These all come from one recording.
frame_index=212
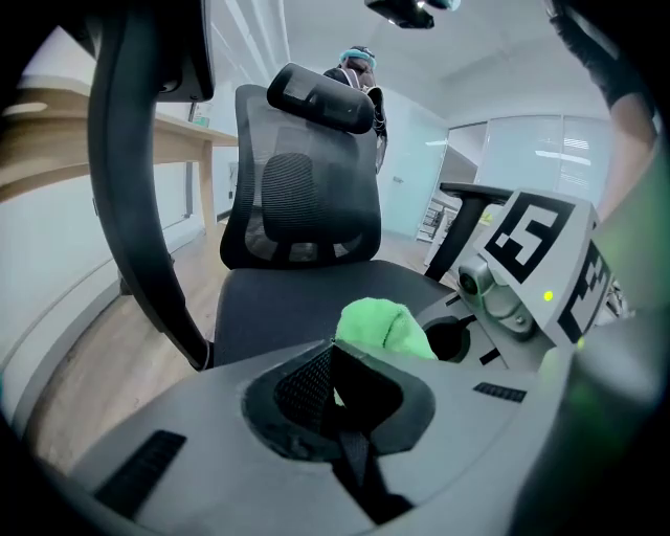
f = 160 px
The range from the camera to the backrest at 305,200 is 0.4 meters.
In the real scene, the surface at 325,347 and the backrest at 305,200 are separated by 0.4 meters, point to point.
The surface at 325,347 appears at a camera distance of 0.1 meters.
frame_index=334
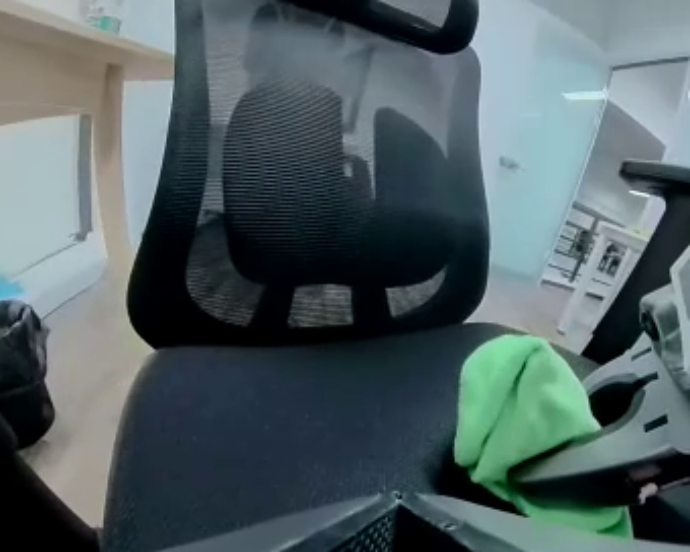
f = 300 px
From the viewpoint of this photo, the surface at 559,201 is 2.5 meters away.
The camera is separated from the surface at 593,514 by 0.1 meters.
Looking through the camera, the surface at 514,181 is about 2.5 meters away.
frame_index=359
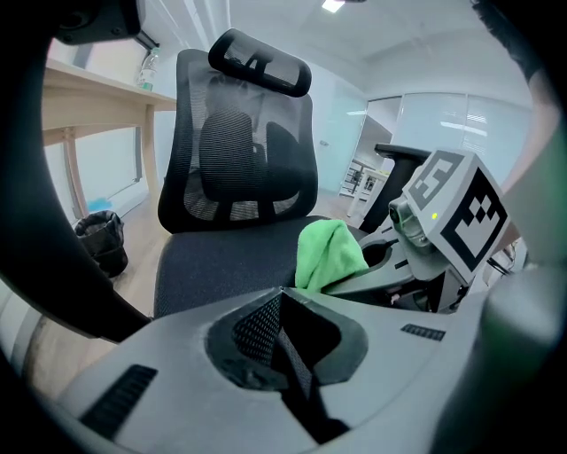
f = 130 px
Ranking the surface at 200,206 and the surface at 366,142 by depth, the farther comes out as the surface at 366,142.
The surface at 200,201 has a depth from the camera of 0.3 meters.
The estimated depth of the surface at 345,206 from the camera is 2.5 meters.
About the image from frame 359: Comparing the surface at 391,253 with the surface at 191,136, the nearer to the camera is the surface at 391,253.
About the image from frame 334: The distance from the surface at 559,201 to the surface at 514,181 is 0.5 meters.
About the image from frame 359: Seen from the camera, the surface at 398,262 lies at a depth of 0.1 meters.
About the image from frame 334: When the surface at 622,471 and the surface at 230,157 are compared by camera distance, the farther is the surface at 230,157.
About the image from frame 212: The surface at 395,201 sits 2.6 meters from the camera.
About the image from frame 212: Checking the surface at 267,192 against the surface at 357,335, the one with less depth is the surface at 357,335.
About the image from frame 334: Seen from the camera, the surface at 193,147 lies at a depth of 0.3 meters.
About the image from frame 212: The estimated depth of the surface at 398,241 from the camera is 2.7 meters.
